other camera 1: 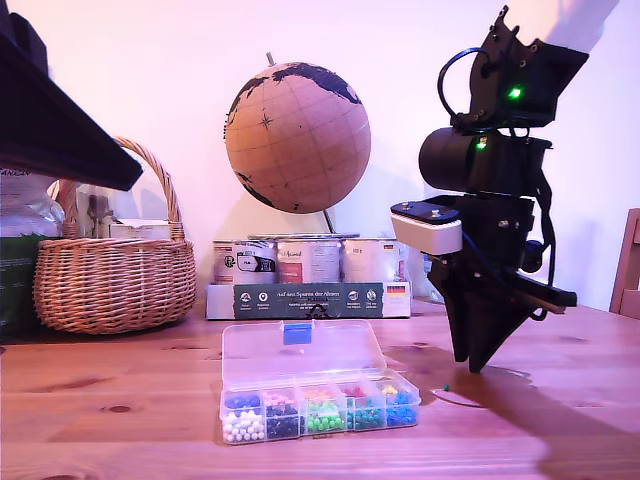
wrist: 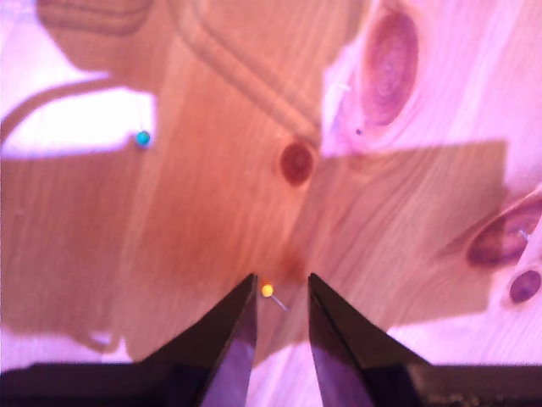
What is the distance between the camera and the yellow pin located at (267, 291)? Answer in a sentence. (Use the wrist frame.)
The yellow pin located at (267, 291) appears at a camera distance of 5.2 inches.
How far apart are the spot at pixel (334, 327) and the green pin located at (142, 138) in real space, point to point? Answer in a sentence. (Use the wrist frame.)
As the crow flies, the spot at pixel (334, 327) to the green pin located at (142, 138) is 3.0 inches.
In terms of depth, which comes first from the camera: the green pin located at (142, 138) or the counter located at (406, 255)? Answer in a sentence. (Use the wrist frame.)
In the comparison between the green pin located at (142, 138) and the counter located at (406, 255), the closer to the camera is the green pin.
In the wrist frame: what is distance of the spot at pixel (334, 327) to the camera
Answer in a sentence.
The camera is separated from the spot at pixel (334, 327) by 3.7 inches.
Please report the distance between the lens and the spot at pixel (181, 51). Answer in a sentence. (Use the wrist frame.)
The distance between the camera and the spot at pixel (181, 51) comes out to 4.3 inches.
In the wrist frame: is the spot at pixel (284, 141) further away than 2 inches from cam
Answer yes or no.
yes
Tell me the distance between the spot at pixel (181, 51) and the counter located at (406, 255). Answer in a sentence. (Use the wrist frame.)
The distance separating the spot at pixel (181, 51) and the counter located at (406, 255) is roughly 4.0 inches.
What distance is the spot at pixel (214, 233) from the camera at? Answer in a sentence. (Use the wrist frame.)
The spot at pixel (214, 233) is at a depth of 4.9 inches.
